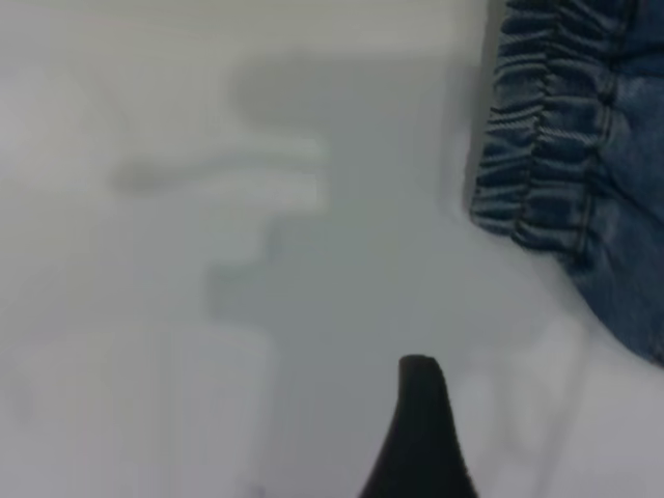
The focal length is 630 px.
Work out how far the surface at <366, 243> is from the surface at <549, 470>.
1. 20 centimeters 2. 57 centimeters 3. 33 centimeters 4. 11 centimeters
4. 11 centimeters
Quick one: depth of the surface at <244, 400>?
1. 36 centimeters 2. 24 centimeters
2. 24 centimeters
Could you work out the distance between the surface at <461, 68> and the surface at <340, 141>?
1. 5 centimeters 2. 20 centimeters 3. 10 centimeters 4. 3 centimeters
1. 5 centimeters
